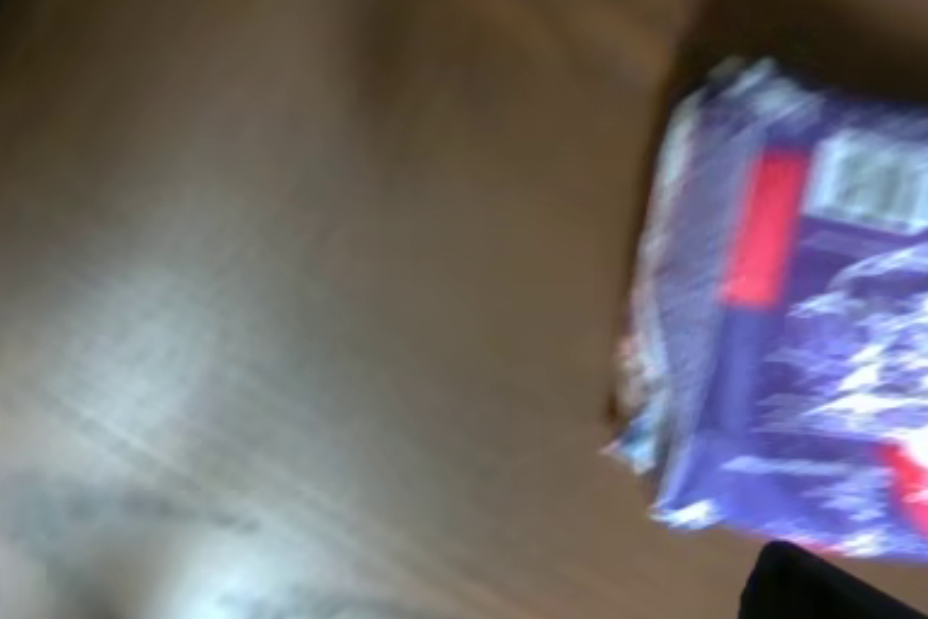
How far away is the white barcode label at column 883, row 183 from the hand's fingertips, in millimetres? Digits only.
177

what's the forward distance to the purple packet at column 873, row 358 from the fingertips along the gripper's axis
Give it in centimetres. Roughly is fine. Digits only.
11

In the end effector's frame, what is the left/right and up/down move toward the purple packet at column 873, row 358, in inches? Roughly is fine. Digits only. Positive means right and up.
5, -1

